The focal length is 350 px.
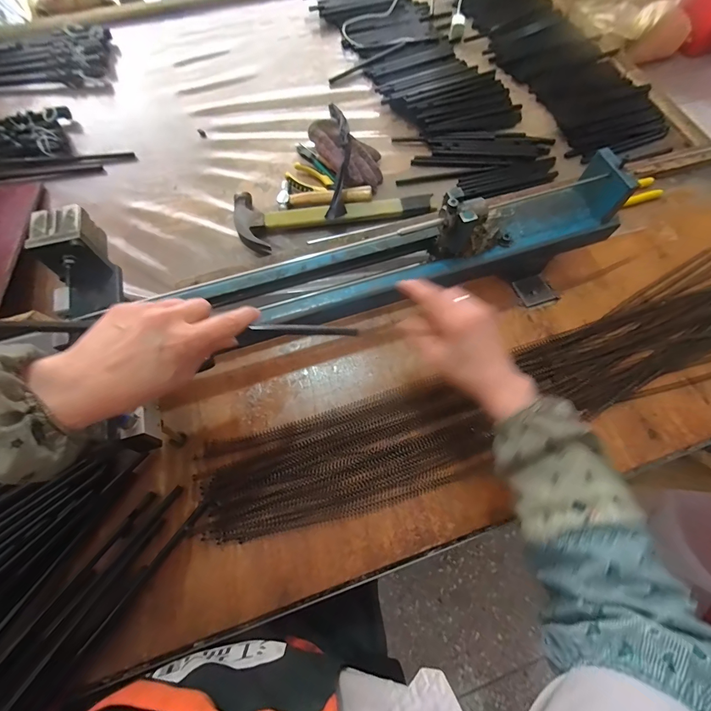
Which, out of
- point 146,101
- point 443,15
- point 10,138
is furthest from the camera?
point 443,15

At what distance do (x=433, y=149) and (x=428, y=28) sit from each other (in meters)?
0.40

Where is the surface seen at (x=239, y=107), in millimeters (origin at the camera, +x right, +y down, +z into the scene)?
(-241, -511, 726)

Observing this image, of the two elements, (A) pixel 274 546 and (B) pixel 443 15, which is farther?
(B) pixel 443 15

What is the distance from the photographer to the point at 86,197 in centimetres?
62.0

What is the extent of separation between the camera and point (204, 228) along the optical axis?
57.3 cm

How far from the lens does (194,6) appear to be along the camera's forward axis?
33.69 inches

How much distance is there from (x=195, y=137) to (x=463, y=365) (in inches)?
27.01

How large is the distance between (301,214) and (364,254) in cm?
17.5

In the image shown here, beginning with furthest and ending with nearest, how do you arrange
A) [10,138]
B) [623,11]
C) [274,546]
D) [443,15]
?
[623,11], [443,15], [10,138], [274,546]

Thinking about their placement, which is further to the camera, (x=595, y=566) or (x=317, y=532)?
(x=317, y=532)

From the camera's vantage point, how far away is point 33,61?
775 millimetres

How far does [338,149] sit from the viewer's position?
0.60 meters

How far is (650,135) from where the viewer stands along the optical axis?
2.187 ft

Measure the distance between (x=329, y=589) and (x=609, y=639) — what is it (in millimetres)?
261

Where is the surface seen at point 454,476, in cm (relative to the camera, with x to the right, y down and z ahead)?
(11.9, 14.6, 41.9)

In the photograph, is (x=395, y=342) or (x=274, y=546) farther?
(x=395, y=342)

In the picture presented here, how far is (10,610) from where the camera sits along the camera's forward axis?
364 millimetres

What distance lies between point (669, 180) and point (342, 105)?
62.5cm

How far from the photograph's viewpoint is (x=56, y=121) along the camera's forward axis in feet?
2.15

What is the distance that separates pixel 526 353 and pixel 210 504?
17.79 inches

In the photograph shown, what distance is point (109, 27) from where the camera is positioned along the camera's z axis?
79.0 centimetres

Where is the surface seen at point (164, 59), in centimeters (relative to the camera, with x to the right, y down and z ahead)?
(-41.9, -64.9, 77.1)
